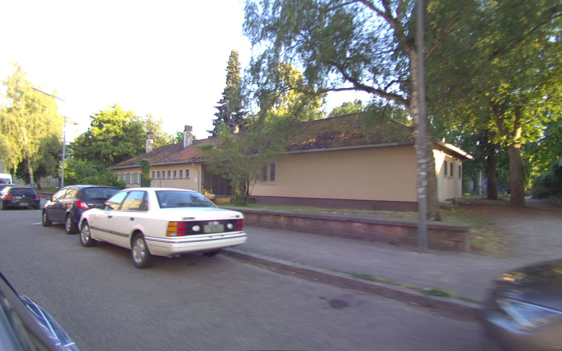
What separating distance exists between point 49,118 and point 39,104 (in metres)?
1.90

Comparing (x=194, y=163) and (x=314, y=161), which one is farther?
(x=194, y=163)

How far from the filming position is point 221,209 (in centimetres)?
556

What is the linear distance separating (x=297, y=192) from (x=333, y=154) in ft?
10.7

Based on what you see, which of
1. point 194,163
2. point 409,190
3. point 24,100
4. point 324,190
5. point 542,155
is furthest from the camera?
point 542,155

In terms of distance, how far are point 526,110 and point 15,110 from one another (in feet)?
162

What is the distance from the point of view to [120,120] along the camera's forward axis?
41.7m

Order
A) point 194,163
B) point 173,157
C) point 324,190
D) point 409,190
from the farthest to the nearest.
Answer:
point 173,157
point 194,163
point 324,190
point 409,190

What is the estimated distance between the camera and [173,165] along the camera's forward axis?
28.0 meters

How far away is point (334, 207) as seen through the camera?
640 inches

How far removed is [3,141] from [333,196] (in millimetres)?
39742

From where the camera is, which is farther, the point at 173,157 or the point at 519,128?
the point at 173,157

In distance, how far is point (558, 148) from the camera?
3754 centimetres

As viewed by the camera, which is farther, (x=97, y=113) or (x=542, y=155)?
(x=97, y=113)

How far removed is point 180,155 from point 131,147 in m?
17.2

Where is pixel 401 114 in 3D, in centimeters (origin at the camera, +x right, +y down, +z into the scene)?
(457, -212, 1068)

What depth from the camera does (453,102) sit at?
845 cm

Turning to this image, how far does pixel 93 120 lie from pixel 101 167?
24.4ft

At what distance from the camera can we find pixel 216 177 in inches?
1028

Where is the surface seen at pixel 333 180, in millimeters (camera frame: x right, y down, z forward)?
(3198, 321, 16438)

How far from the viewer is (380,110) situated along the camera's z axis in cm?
1076

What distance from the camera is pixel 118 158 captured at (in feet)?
142

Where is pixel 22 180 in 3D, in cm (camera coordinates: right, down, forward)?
(-4133, 99, 4751)
